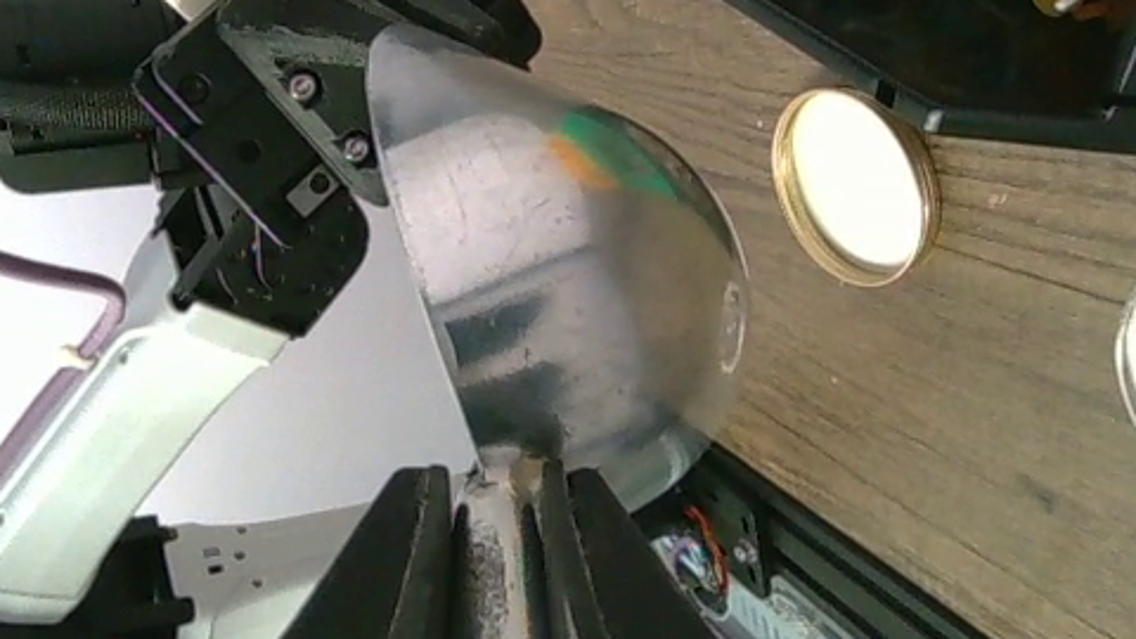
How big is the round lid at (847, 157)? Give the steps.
True size ≈ 8.5 cm
Opposite edges: (827, 88), (885, 283)
Size in pixels = √((885 - 827)² + (283 - 88)²) = 203 px
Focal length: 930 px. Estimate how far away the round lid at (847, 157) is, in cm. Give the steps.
Distance = focal length · true size / size in pixels = 930 · 8.5 / 203 = 38.9 cm
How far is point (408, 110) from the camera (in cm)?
11.2
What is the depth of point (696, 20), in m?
0.470
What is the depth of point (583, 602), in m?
0.067
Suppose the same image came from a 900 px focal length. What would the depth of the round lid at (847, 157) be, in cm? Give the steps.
Distance = focal length · true size / size in pixels = 900 · 8.5 / 203 = 37.7 cm
